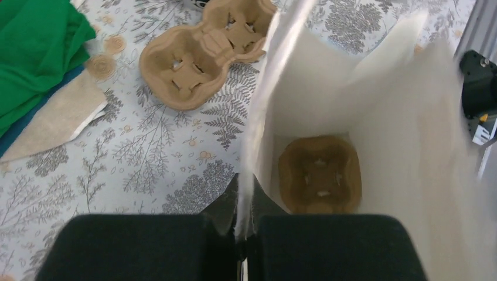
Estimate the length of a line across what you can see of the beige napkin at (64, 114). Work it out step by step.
Physical size ≈ 14.5 cm
Edge pixels: (13, 159), (97, 87)
Size in pixels = √((97 - 13)² + (159 - 87)²) = 111 px
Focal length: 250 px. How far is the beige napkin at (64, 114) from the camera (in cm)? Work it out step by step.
Distance = focal length · physical size / size in pixels = 250 · 14.5 / 111 = 32.7 cm
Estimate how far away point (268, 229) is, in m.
0.04
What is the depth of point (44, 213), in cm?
34.0
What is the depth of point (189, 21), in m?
0.40
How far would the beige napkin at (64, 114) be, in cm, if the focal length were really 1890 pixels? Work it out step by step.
Distance = focal length · physical size / size in pixels = 1890 · 14.5 / 111 = 246.9 cm
